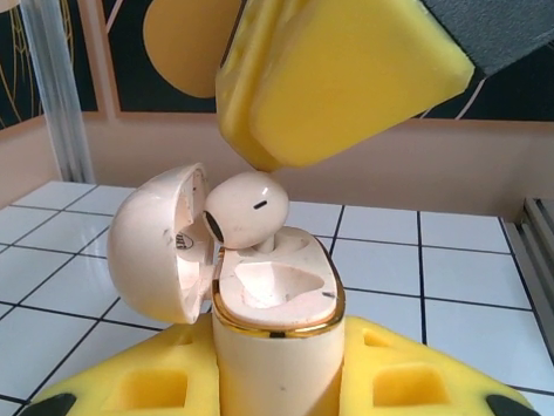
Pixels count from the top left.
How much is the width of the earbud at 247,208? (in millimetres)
17 mm
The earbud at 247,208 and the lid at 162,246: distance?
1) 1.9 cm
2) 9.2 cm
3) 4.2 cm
1)
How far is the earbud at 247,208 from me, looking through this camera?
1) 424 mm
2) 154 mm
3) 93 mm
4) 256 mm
3)
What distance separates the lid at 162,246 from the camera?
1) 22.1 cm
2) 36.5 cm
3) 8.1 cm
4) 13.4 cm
3)
